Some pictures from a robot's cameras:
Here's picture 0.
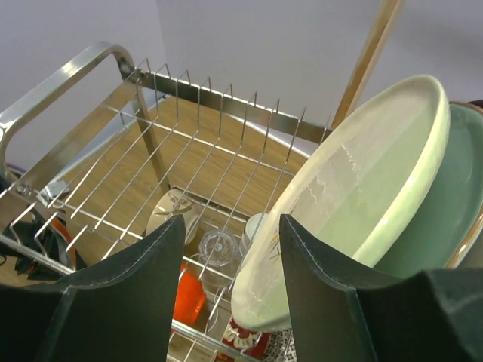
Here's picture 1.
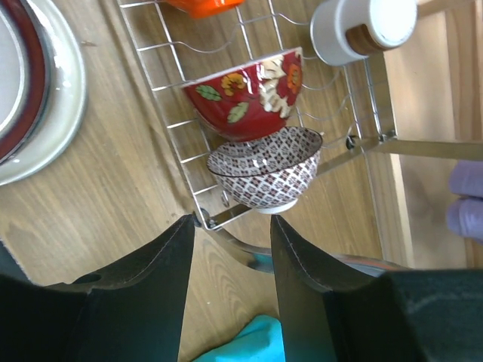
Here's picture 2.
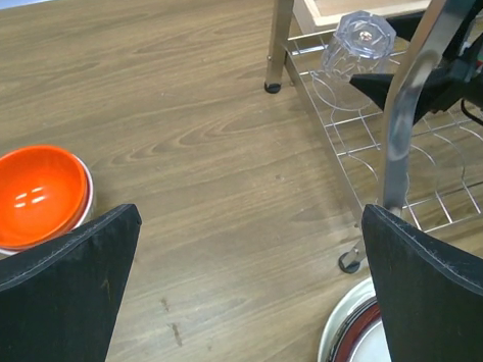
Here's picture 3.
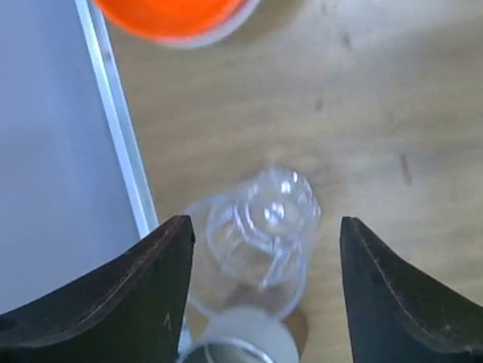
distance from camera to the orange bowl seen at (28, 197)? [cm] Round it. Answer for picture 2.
About 44 centimetres.
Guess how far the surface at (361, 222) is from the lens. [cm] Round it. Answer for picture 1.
About 50 centimetres.
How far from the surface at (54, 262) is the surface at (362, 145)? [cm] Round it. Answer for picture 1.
About 41 centimetres.
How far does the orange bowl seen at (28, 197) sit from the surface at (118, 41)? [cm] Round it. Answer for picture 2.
About 28 centimetres.
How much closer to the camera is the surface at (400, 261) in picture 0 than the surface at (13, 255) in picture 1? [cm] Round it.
13 centimetres.
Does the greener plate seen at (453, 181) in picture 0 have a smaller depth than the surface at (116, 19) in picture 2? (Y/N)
Y.
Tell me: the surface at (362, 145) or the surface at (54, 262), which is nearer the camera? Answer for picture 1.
The surface at (54, 262).
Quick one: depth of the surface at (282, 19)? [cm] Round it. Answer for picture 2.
About 43 centimetres.
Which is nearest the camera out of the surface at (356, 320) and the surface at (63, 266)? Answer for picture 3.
The surface at (356, 320).
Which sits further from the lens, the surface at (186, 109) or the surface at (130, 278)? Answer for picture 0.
The surface at (186, 109).
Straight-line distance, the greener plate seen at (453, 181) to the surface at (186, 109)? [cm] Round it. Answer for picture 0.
About 79 centimetres.
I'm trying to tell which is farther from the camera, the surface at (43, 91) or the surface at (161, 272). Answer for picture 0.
The surface at (43, 91).
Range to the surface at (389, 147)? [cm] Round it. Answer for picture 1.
About 39 centimetres.
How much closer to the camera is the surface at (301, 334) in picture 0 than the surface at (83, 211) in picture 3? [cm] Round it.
32 centimetres.
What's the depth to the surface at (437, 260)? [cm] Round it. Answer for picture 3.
About 36 centimetres.
